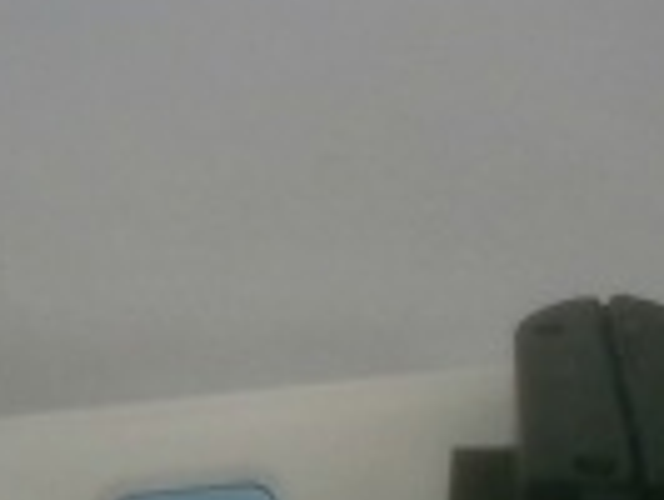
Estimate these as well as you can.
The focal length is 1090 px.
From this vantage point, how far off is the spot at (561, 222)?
Depth: 15.0cm.
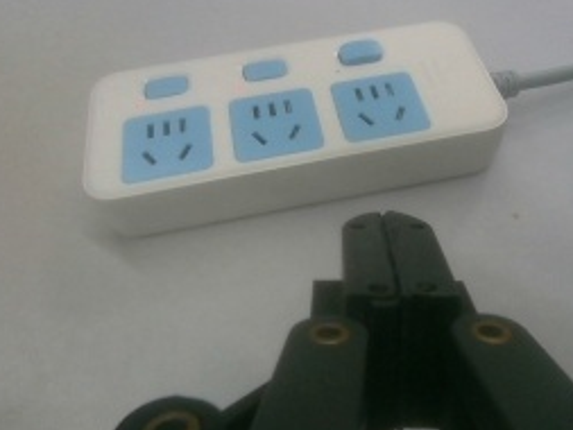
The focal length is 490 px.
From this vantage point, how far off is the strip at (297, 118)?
Depth: 19.5cm.
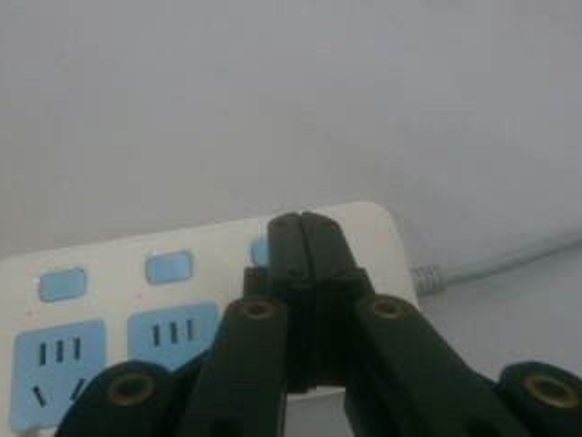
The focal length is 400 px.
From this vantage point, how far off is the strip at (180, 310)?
Depth: 14.7cm.
